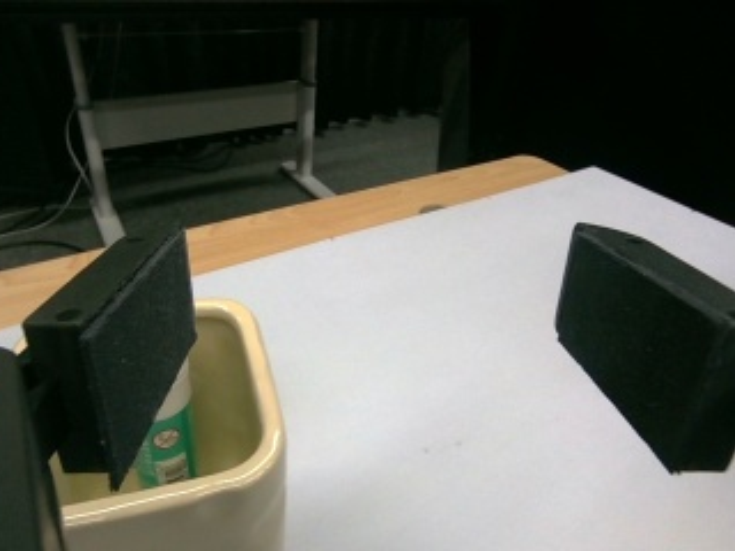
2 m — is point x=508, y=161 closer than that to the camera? Yes
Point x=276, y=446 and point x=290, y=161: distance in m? 2.09 m
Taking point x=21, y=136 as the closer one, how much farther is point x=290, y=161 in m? 0.76 m
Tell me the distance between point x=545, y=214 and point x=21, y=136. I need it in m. 1.49 m
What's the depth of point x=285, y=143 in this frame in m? 2.30 m
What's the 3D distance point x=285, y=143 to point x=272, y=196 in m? 0.55 m
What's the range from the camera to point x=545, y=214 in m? 0.52 m
